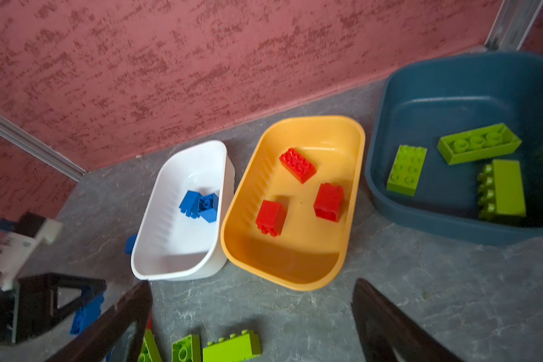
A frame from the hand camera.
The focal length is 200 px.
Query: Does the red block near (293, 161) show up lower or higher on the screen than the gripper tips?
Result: Higher
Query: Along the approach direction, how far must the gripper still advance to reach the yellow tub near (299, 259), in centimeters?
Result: Around 14.5 centimeters
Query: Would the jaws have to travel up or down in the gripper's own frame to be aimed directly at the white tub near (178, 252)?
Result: Down
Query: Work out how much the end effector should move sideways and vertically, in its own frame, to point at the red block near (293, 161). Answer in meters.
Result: Right by 0.084 meters; down by 0.053 meters
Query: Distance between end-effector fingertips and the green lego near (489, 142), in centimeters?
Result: Around 35.0 centimeters
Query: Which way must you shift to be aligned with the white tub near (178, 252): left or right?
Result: Left
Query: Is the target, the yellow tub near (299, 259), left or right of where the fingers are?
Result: Right
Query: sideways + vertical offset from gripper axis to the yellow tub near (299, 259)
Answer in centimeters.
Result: Right by 7.4 centimeters; down by 14.0 centimeters
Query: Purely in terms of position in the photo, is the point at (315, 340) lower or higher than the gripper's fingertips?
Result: Lower
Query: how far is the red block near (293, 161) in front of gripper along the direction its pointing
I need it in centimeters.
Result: Around 27.4 centimeters
